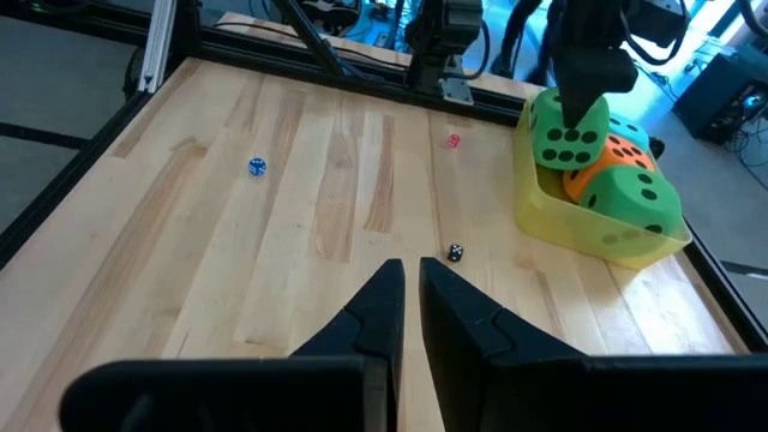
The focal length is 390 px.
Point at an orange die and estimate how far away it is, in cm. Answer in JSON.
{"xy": [622, 154], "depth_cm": 48.0}
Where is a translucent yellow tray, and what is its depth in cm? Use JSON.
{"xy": [553, 220], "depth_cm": 45.2}
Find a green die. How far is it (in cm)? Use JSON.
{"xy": [567, 148], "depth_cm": 46.2}
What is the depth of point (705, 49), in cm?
345.3
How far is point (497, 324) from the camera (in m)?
0.069
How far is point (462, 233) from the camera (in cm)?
45.1
